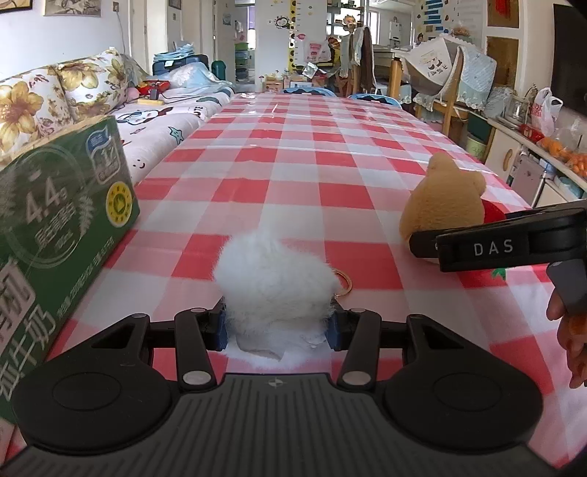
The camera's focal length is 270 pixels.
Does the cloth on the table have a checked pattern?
Yes, the tablecloth is checked.

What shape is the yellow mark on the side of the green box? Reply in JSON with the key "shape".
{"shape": "circle"}

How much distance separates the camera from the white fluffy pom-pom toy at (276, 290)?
Around 0.118 m.

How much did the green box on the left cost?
The photo can't tell us what the green box cost.

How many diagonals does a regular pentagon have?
Five diagonals

